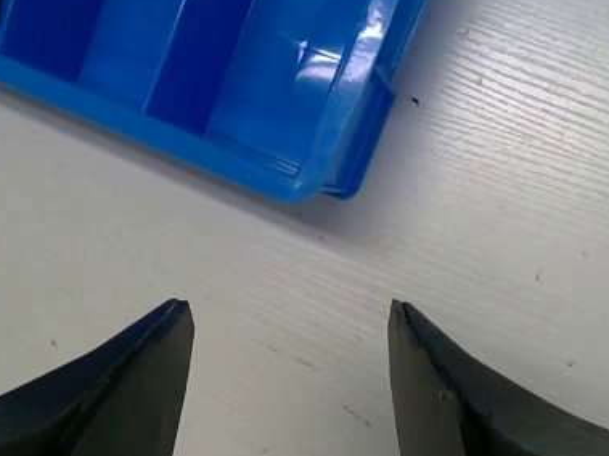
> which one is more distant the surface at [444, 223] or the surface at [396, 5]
Looks like the surface at [444, 223].
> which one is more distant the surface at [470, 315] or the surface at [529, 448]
Looks like the surface at [470, 315].
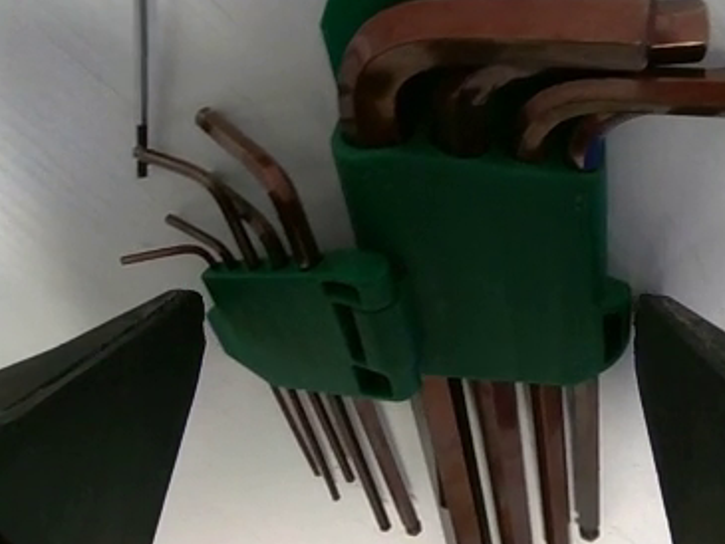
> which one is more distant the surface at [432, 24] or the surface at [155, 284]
Looks like the surface at [155, 284].
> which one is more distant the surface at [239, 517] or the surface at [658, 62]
Looks like the surface at [239, 517].
